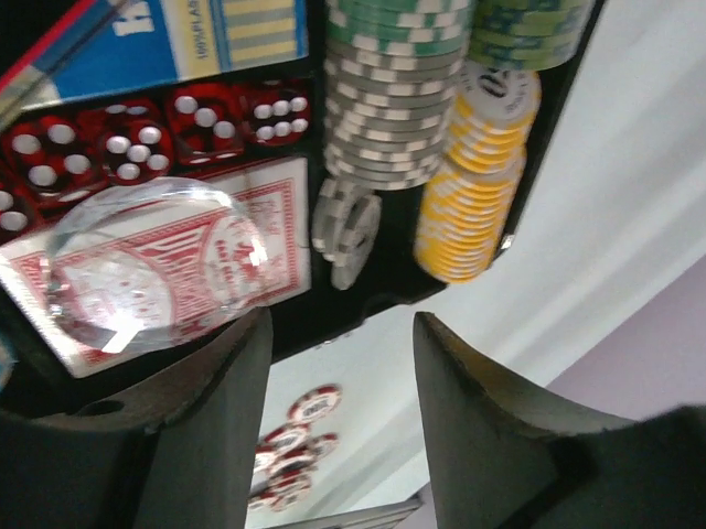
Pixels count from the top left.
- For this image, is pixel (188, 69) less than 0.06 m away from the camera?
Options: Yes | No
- No
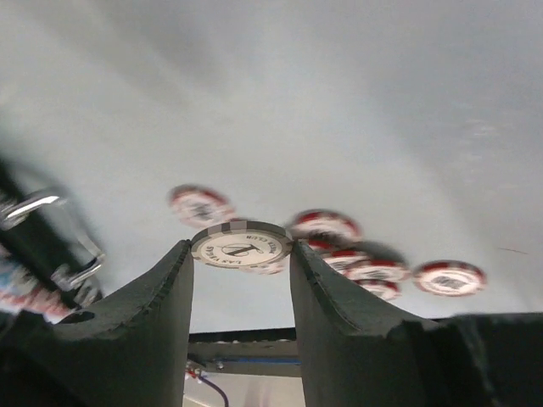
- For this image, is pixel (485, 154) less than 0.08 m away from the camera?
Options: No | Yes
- No
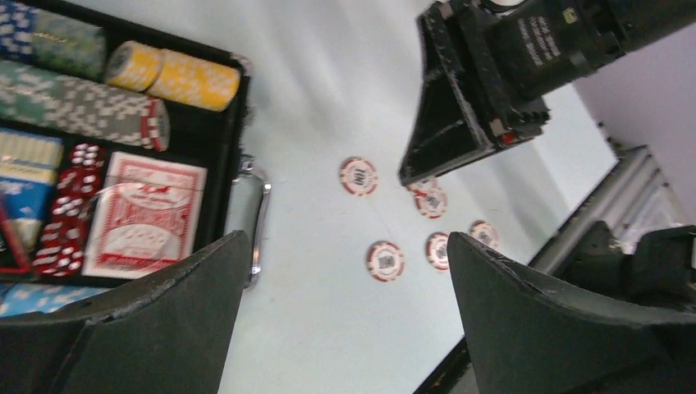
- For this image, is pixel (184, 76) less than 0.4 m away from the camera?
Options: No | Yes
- Yes
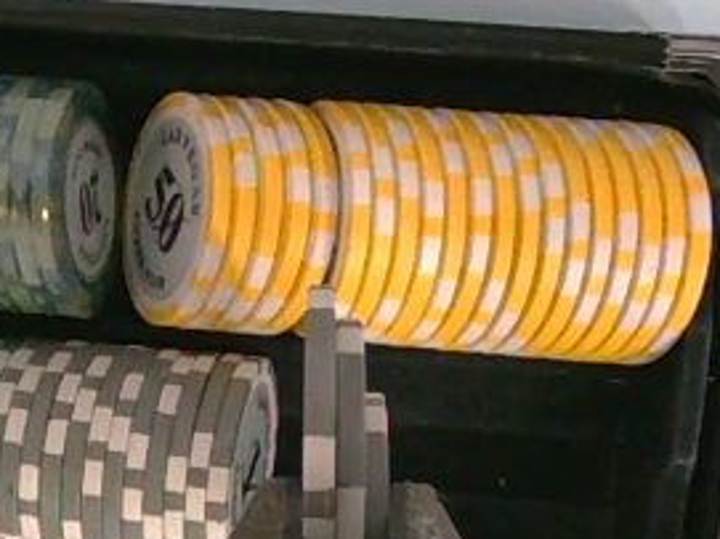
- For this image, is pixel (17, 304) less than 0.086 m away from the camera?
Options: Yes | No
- No
